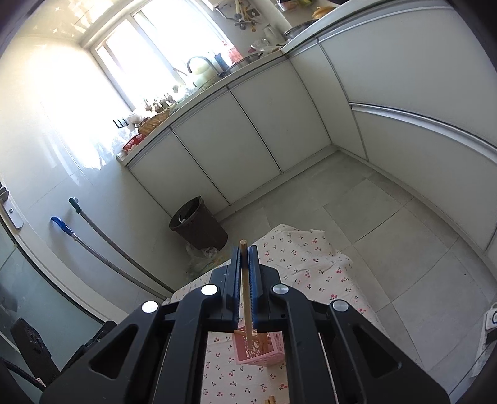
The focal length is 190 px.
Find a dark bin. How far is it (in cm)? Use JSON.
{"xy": [199, 229], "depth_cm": 102.5}
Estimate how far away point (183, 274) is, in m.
1.05
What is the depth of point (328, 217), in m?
0.85
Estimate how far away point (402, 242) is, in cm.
51.7
